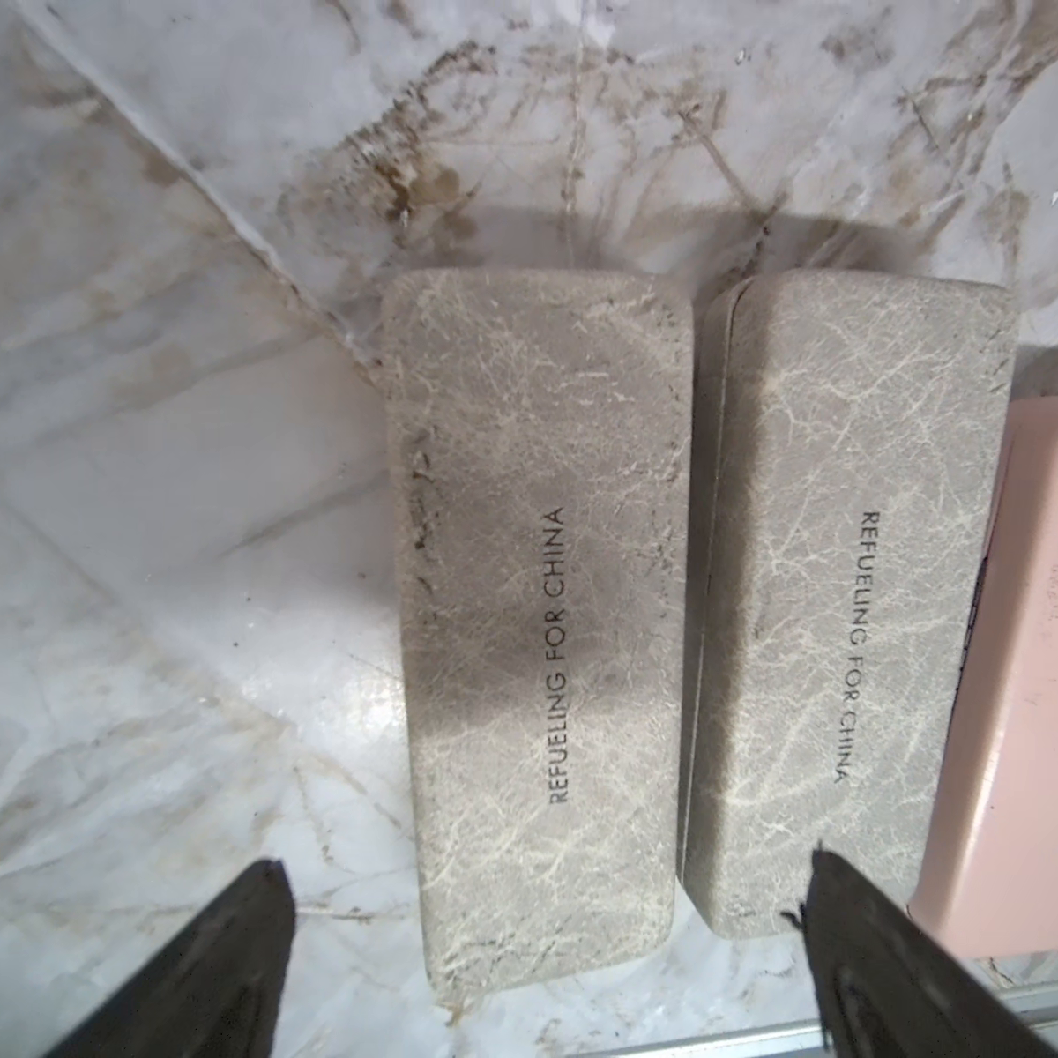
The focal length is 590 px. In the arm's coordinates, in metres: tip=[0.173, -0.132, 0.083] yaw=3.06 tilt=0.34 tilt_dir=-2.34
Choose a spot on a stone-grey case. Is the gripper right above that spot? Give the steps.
Stone-grey case: pixel (536, 597)
Spot straight below the gripper: (507, 750)
Error right in the image ~ 0.006 m
Error up in the image ~ 0.033 m
Image right, in the arm's axes = (cos(yaw), sin(yaw)) = (cos(3.06), sin(3.06)) = (-0.997, 0.082)
Image up, in the arm's axes = (-sin(yaw), cos(yaw)) = (-0.082, -0.997)
Move = error right * image right + error up * image up = 0.006 * (-0.997, 0.082) + 0.033 * (-0.082, -0.997) = (-0.009, -0.032) m
Target = tip + move = (0.173, -0.132) + (-0.009, -0.032) = (0.164, -0.164) m
Distance to move = sqrt((-0.009)**2 + (-0.032)**2) = 0.033 m
Lined up (within 0.02 m)? 0.033 >= 0.02, so no
